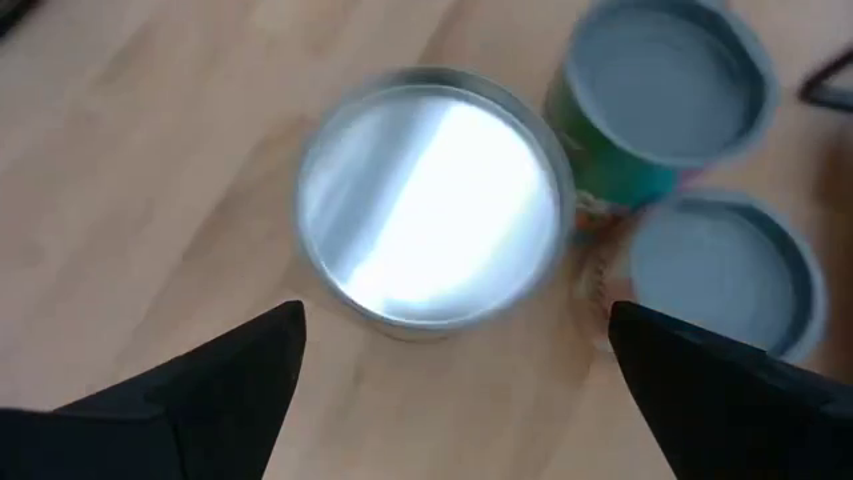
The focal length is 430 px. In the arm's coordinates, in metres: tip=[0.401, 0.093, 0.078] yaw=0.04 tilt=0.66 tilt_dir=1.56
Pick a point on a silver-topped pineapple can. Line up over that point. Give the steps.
Silver-topped pineapple can: pixel (429, 212)
Where the gripper would land: (465, 316)
Error right in the picture ≈ -0.009 m
Error up in the picture ≈ 0.023 m
Picture right, in the arm's axes = (cos(yaw), sin(yaw)) = (cos(0.04), sin(0.04)) = (0.999, 0.040)
Picture up, in the arm's axes = (-sin(yaw), cos(yaw)) = (-0.040, 0.999)
Move = error right × picture right + error up × picture up = -0.009 × (0.999, 0.040) + 0.023 × (-0.040, 0.999) = (-0.010, 0.023) m
Goal = tip + move = (0.401, 0.093) + (-0.010, 0.023) = (0.391, 0.116) m
Distance to move = √((-0.010)² + 0.023²) = 0.025 m
Lined up to begin with (within 0.02 m)? 0.025 ≥ 0.02, so no
